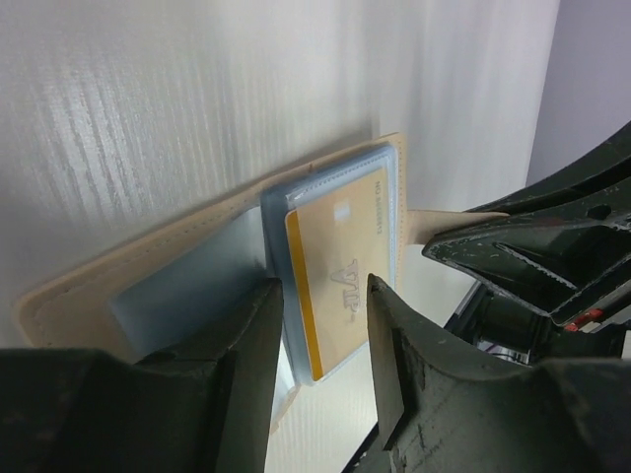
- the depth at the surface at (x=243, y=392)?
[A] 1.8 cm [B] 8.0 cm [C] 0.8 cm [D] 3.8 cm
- [B]
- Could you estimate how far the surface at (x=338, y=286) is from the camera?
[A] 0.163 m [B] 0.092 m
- [A]
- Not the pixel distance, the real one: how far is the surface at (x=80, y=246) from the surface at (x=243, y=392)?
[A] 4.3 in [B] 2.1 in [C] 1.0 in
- [B]
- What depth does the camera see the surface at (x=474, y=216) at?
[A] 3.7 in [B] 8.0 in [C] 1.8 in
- [B]
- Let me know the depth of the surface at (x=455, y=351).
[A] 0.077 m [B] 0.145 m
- [A]
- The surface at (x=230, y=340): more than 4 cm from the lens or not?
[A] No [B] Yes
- [B]
